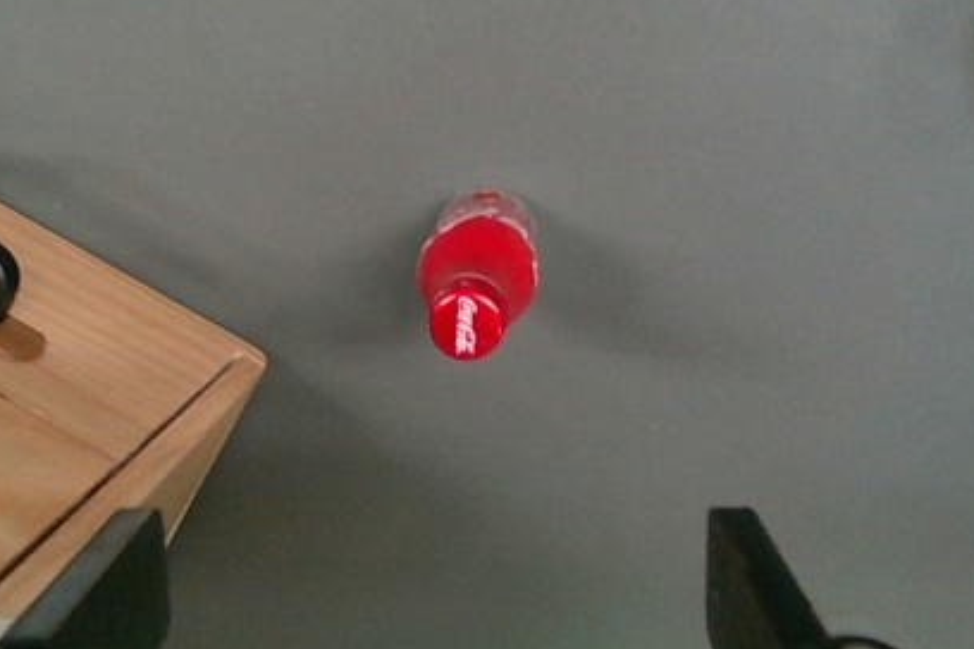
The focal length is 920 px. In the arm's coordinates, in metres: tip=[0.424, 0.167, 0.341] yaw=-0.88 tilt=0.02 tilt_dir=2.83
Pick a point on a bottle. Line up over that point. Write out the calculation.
Bottle: pixel (481, 251)
Where the gripper would land: (467, 295)
Error right in the picture ≈ 0.003 m
Error up in the picture ≈ 0.005 m
Picture right, in the arm's axes = (cos(yaw), sin(yaw)) = (cos(-0.88), sin(-0.88)) = (0.637, -0.771)
Picture up, in the arm's axes = (-sin(yaw), cos(yaw)) = (0.771, 0.637)
Move = error right * picture right + error up * picture up = 0.003 * (0.637, -0.771) + 0.005 * (0.771, 0.637) = (0.006, 0.001) m
New position = tip + move = (0.424, 0.167) + (0.006, 0.001) = (0.430, 0.168) m
Length of the move = sqrt(0.006^2 + 0.001^2) = 0.006 m
Lined up to begin with (within 0.02 m)? 0.006 < 0.02, so yes
